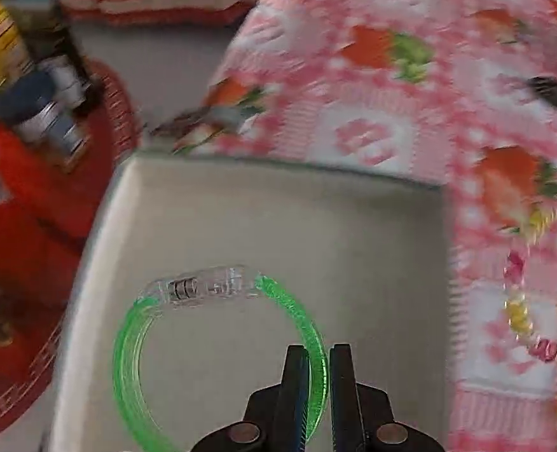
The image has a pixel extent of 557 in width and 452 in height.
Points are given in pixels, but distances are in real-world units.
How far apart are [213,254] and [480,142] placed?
22.5cm

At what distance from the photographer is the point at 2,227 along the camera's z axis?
1.003ft

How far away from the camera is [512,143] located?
0.28 meters

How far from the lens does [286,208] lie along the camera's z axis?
10.11 inches

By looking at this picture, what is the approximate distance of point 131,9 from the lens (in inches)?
43.67

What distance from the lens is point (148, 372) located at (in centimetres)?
21.2

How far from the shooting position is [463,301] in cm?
22.8

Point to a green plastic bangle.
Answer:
[138,323]

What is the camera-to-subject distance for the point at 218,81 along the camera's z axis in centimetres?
33.2

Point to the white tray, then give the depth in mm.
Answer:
(253, 215), 256 mm

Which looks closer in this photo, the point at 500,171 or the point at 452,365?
the point at 452,365

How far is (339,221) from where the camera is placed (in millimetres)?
250

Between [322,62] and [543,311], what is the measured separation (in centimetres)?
27.4

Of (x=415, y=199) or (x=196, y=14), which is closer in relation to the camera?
(x=415, y=199)

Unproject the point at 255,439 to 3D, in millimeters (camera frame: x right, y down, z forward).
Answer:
(-5, 43, 71)

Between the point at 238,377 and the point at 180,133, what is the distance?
198mm

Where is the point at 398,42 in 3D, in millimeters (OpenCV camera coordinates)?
(113, -184, 345)

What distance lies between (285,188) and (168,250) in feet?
0.28
